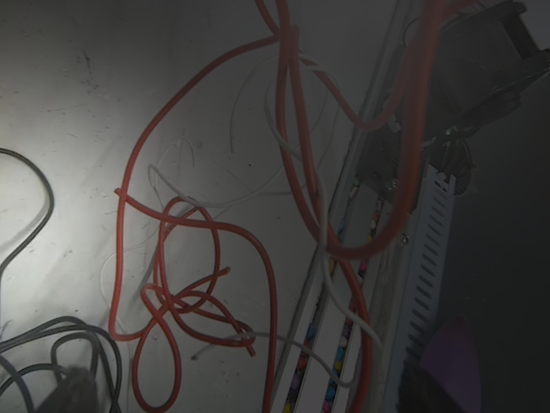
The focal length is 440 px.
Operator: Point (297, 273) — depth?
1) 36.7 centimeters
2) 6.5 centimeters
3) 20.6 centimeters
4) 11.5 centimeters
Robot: 1
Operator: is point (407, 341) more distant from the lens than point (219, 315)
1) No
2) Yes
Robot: 2
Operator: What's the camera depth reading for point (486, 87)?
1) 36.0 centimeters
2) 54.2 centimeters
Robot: 1
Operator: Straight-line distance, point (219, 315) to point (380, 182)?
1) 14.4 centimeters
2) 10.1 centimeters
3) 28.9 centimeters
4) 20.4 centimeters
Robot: 4
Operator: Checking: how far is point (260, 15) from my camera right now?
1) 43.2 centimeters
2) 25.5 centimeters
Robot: 1
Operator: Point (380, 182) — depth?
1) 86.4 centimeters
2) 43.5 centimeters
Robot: 2
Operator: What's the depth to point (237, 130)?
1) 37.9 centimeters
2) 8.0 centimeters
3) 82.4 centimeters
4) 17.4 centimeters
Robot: 1
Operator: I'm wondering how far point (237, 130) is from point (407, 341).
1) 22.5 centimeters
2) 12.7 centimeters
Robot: 1
